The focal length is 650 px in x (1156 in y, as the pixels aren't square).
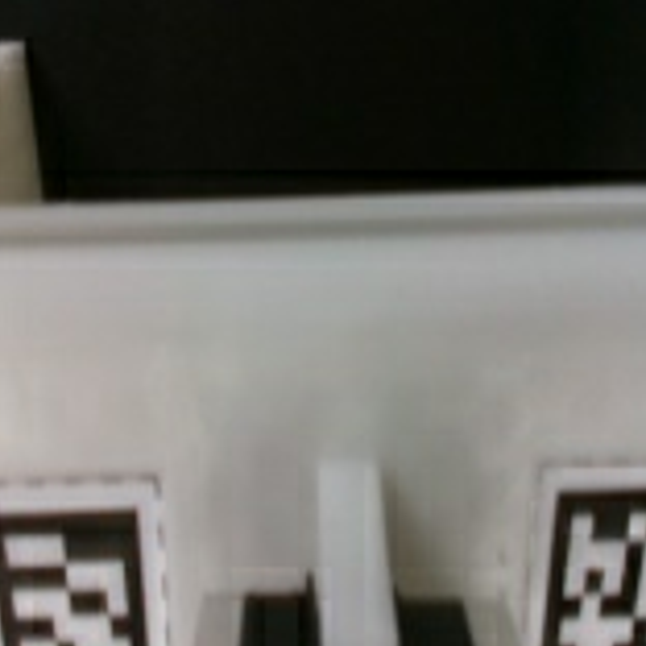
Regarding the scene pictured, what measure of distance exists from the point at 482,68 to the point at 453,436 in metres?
0.048

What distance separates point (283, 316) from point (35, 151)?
71 millimetres

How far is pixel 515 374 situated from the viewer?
0.103 m

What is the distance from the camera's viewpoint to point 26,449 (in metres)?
0.104

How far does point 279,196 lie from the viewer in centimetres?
14.0

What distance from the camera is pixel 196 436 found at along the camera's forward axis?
0.105 meters

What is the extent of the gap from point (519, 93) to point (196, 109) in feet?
0.217

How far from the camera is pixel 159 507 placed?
4.25 inches

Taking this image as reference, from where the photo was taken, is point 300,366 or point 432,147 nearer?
point 300,366

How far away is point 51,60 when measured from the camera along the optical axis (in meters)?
0.134

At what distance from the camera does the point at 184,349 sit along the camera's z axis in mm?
100

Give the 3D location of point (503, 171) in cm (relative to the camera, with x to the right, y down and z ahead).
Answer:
(3.7, -1.8, 13.7)

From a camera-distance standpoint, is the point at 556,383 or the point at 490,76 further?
the point at 490,76

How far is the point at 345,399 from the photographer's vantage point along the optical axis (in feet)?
0.340

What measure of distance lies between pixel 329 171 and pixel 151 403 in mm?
52

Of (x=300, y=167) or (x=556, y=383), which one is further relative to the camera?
(x=300, y=167)

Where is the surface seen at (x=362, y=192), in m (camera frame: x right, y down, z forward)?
(0.008, -0.016, 0.139)
